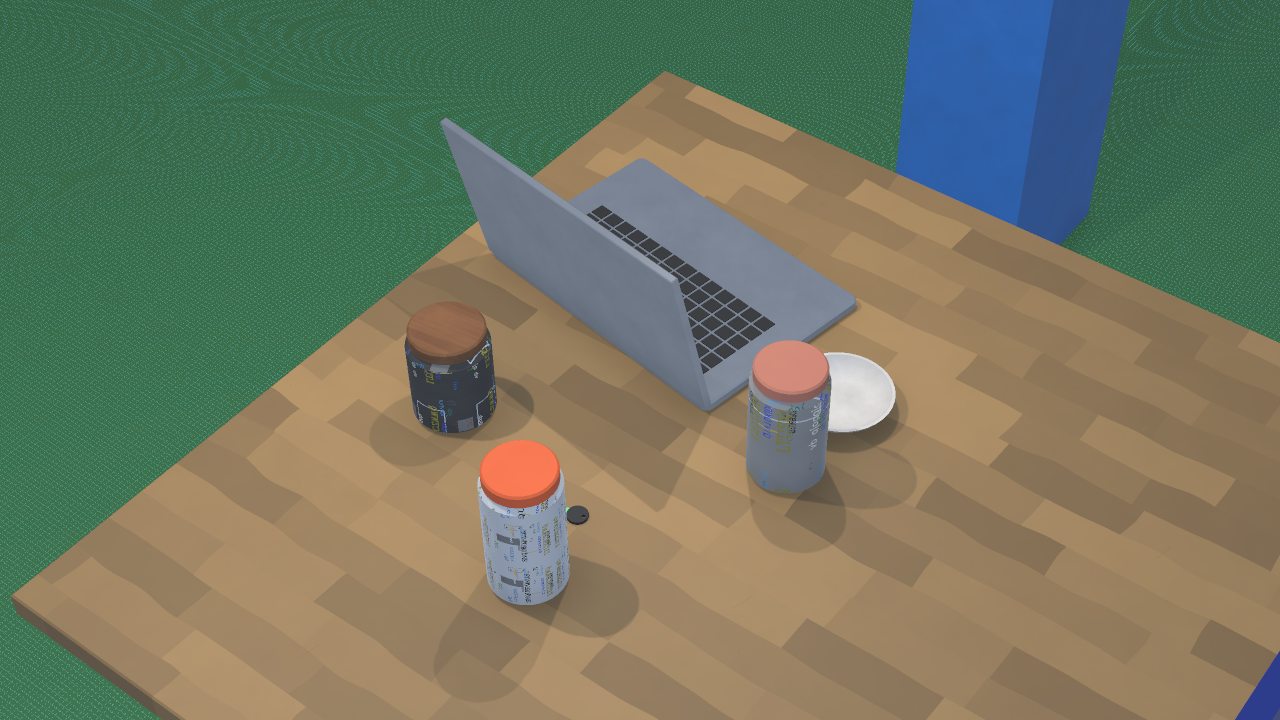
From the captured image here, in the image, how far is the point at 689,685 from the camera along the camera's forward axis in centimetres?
168.8

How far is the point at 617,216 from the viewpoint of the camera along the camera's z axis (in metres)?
2.115

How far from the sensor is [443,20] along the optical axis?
3883mm

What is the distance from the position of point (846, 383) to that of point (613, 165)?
0.426 metres

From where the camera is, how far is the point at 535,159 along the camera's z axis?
3565mm

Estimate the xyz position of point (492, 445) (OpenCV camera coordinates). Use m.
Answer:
(-0.144, 0.084, 1.894)

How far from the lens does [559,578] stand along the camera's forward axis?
1.743 meters

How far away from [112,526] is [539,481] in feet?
1.463

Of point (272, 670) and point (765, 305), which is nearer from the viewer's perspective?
point (272, 670)

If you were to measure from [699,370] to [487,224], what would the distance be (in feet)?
1.027

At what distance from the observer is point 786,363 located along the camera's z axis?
5.813 feet

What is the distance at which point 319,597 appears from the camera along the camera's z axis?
1763 millimetres

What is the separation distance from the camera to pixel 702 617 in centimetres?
174.1

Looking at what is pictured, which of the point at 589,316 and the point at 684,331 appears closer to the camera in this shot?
the point at 684,331

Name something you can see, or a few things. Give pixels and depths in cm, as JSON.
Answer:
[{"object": "jar", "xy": [788, 416], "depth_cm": 176.3}]

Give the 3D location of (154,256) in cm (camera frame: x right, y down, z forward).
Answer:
(-84.8, -18.1, 338.7)

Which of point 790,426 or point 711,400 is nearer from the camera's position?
point 790,426

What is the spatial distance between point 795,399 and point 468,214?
5.865 ft
